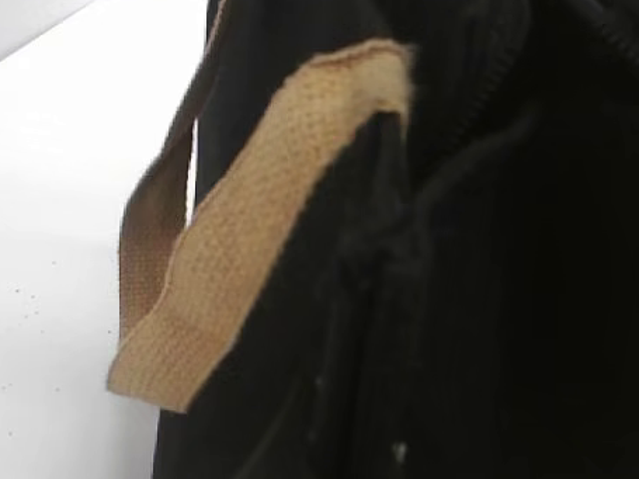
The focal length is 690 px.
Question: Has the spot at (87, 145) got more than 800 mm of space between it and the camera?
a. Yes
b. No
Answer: b.

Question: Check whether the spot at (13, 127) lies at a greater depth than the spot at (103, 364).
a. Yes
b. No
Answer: a.

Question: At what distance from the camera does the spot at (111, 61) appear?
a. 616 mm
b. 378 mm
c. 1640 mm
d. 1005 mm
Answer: a.

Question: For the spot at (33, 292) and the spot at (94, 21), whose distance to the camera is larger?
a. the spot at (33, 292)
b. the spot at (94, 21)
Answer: b.

